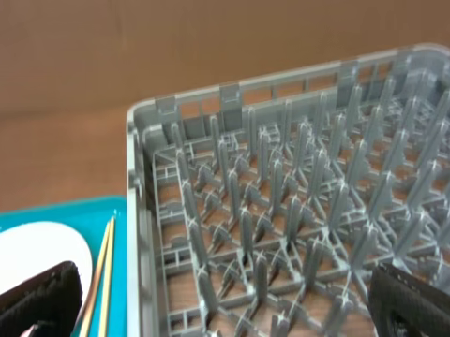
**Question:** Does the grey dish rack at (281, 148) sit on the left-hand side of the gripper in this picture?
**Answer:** No.

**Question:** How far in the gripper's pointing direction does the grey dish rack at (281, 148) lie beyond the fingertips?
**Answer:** 36.4 centimetres.

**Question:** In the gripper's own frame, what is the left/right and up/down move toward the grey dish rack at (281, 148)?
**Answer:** Right 8.5 centimetres, then down 9.6 centimetres.

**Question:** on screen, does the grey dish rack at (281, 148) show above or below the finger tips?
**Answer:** Above.

